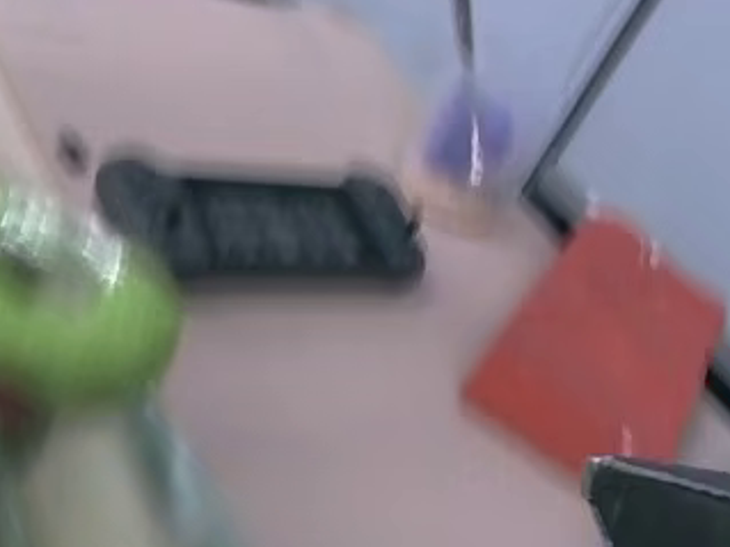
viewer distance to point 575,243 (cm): 68
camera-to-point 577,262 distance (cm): 66
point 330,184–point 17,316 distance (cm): 43
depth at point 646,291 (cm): 66
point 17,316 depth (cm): 20
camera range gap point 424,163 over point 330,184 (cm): 10
